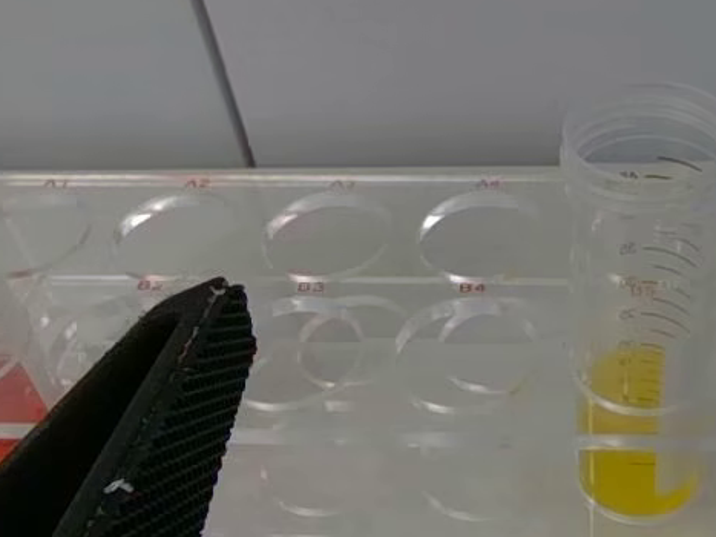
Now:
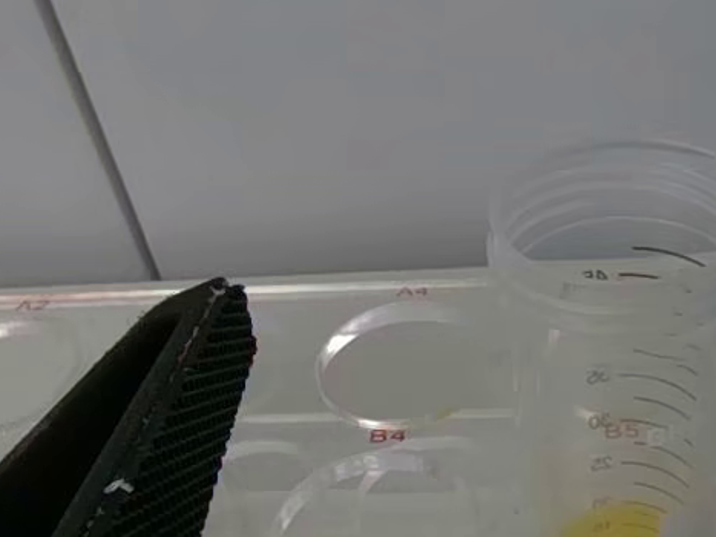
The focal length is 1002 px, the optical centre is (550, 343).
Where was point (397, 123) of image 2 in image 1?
[465, 41]
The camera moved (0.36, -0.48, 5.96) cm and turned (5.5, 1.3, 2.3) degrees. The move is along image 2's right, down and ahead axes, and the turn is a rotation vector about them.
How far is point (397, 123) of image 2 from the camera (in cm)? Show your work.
In image 1: (465, 41)
Lens distortion: small
Corrected for the turn = (465, 41) rotated by (-5.5, -1.3, -2.3) degrees = (434, 147)
Shift in x = 434 − 397 = 37 px
Pixels from centre = 434 − 550 = -116 px
Depth = (focal length × move right − pixels from centre × move ahead) ÷ shift = (1002 × 0.36 − (-116) × 5.96) ÷ 37 = (360.72 − (-691.36)) ÷ 37 = 1052.08 ÷ 37 = 28.4 cm
